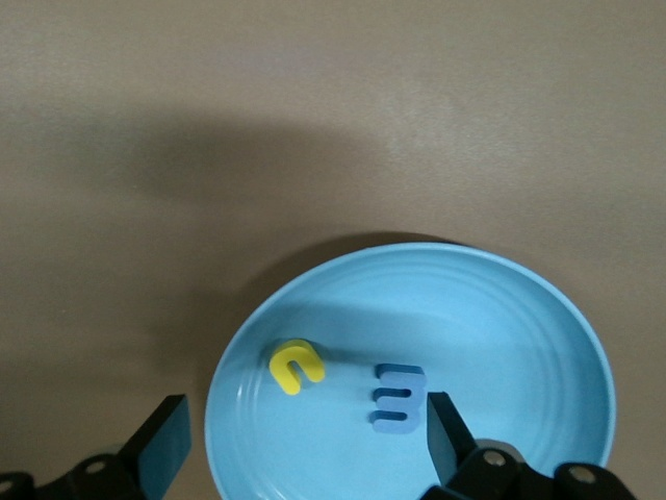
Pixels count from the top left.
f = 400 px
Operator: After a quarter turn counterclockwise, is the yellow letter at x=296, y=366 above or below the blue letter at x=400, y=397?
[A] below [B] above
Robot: [A] below
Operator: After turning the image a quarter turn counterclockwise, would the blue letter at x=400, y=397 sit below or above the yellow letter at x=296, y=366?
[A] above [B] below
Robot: [A] above
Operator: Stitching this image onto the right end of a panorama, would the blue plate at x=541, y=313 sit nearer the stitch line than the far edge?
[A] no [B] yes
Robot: [A] no
